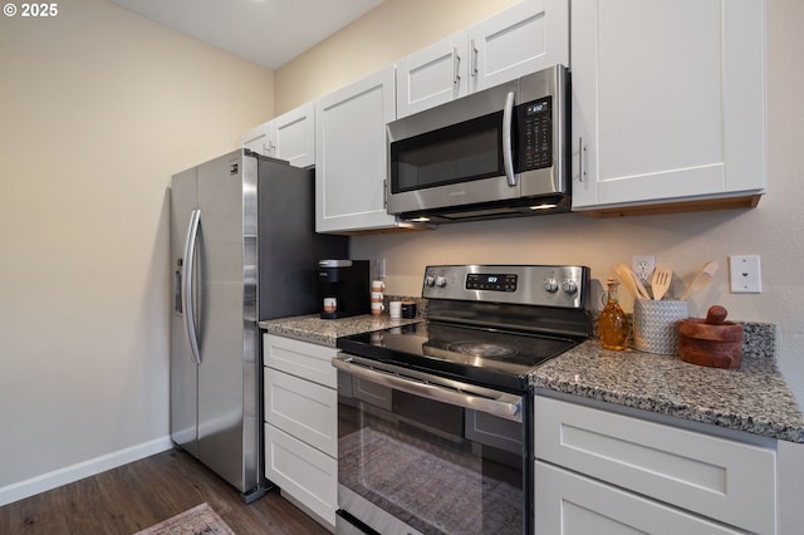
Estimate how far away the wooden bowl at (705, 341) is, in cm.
108.6
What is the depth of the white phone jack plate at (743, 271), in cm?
122.0
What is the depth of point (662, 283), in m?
1.310
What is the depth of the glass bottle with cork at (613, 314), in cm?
131.2
